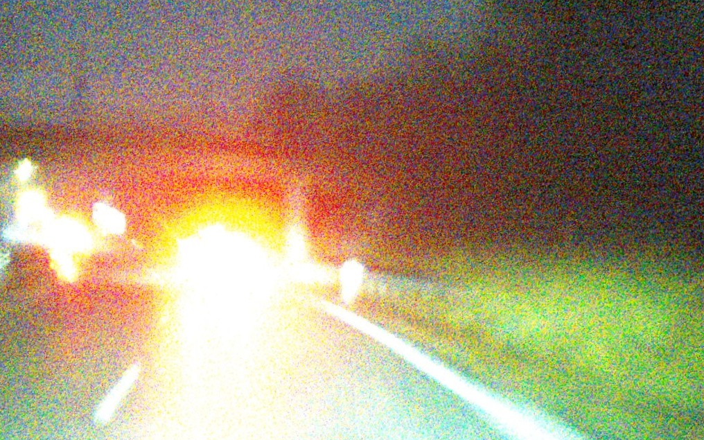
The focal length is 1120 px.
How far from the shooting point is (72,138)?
47.1 meters

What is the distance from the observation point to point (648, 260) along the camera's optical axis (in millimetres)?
20113

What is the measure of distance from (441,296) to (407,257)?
19002mm

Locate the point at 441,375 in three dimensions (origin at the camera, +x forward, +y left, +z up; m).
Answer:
(13.74, -1.08, -1.81)

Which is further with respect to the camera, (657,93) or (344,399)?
(657,93)

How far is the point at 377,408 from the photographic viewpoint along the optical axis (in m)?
10.7

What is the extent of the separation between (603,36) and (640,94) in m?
1.67

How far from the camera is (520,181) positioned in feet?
109

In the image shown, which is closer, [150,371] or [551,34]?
[150,371]

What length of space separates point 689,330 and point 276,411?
6.85 m

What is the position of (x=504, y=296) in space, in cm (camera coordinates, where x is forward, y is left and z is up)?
(2453, -330, -160)

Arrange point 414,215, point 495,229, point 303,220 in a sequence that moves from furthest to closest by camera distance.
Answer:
1. point 303,220
2. point 414,215
3. point 495,229

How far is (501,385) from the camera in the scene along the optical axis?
12.5 meters

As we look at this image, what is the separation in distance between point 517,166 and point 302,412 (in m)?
24.5

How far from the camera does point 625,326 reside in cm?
1733

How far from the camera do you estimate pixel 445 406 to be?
1085cm

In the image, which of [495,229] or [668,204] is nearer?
[668,204]

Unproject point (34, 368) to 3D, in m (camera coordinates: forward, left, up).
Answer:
(13.59, 3.92, -1.76)

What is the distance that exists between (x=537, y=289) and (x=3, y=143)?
95.3 feet

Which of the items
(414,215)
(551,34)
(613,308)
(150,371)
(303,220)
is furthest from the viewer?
(303,220)

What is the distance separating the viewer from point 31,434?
350 inches

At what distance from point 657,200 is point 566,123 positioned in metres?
4.29

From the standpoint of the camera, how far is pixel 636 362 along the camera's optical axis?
15637mm
